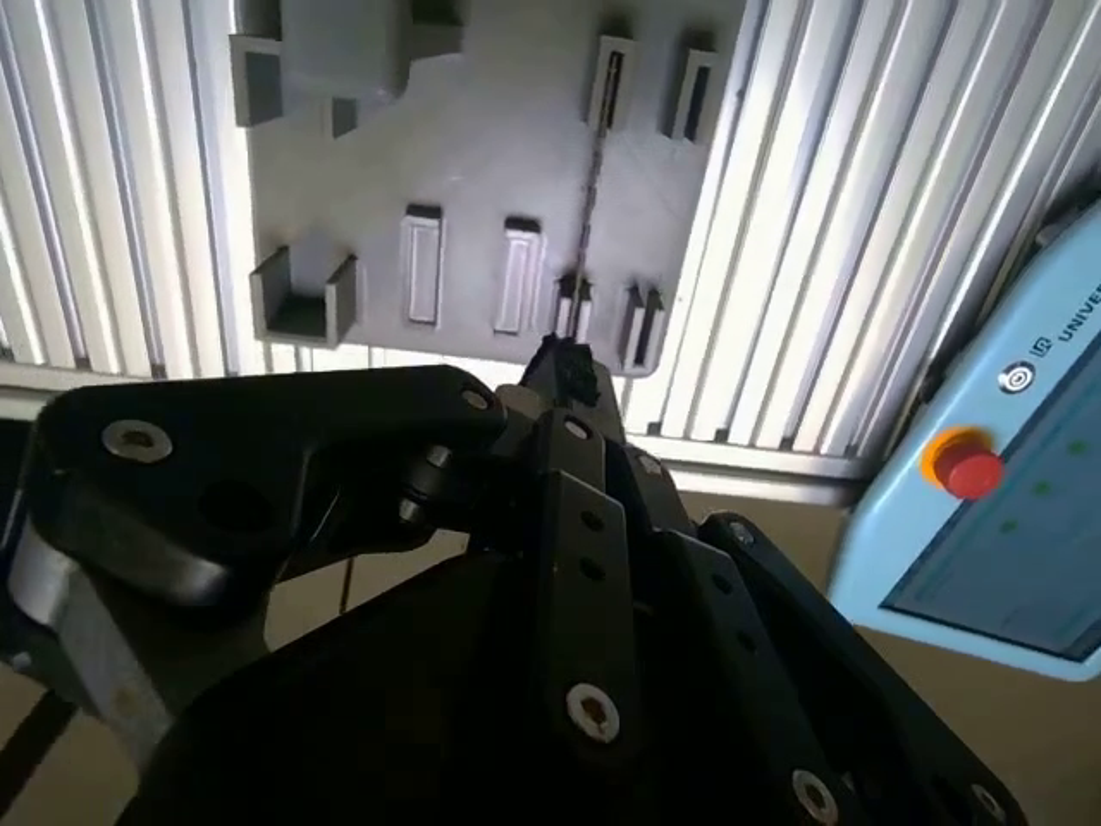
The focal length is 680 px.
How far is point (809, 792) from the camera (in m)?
0.064
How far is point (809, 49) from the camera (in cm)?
29.4
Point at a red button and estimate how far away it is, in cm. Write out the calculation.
Pixel: (969, 472)
Endpoints: (946, 446), (991, 492)
Apparent size = sqrt((991 - 946)^2 + (492 - 446)^2) = 64 px
Actual size: about 3.1 cm
Depth = focal length * actual size / apparent size = 680 * 3.1 / 64 = 32.9 cm
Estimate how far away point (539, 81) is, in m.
0.294
